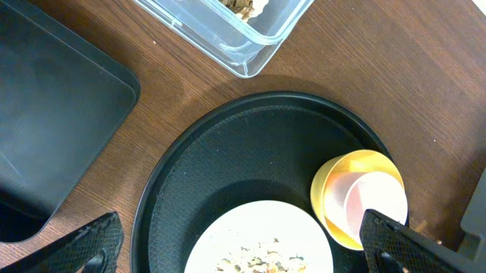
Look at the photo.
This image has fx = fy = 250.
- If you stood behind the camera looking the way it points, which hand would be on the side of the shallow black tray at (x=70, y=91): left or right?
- Left
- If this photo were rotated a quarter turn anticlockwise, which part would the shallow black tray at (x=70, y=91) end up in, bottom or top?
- Bottom
